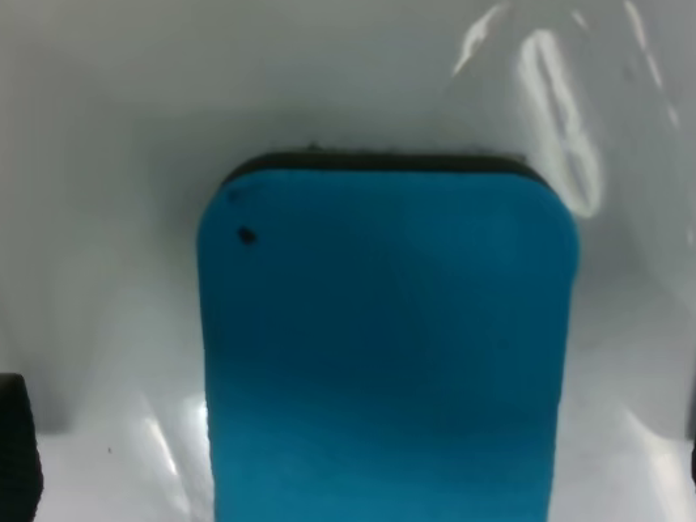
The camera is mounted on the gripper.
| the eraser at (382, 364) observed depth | 4 inches |
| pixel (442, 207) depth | 4 inches |
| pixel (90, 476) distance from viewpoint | 5 inches |
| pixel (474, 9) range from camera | 4 inches |
